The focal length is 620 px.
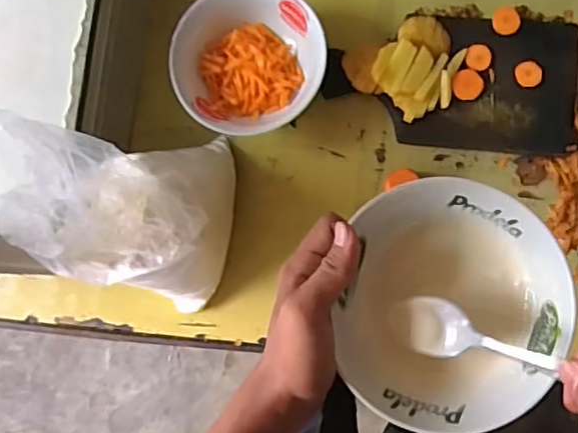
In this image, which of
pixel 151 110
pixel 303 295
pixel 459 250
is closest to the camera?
pixel 303 295

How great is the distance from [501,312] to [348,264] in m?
0.120

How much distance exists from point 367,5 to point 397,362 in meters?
0.430

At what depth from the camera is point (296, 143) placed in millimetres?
674

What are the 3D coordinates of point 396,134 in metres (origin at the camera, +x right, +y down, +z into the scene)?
(0.114, -0.087, 0.648)

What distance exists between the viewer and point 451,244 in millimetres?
414

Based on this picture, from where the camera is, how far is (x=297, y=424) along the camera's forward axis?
38.7 centimetres

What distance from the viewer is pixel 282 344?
1.245 ft

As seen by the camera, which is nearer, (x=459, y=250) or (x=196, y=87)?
(x=459, y=250)

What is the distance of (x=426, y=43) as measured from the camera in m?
0.637

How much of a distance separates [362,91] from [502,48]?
15.5 centimetres

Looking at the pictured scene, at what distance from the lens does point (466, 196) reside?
400mm

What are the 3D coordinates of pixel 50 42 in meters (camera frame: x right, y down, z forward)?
(-0.238, -0.178, 0.673)

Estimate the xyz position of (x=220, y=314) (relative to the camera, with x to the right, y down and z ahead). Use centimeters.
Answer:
(-6.8, 10.2, 66.9)

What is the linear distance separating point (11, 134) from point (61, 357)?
119.9cm

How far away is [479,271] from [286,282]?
0.431ft

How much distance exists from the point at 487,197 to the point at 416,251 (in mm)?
60

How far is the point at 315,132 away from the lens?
67.3 cm

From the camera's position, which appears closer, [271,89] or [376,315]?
[376,315]

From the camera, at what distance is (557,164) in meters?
0.608

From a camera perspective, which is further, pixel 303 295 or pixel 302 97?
pixel 302 97

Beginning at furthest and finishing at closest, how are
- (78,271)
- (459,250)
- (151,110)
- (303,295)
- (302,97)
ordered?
1. (151,110)
2. (302,97)
3. (78,271)
4. (459,250)
5. (303,295)

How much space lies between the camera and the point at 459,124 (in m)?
0.634
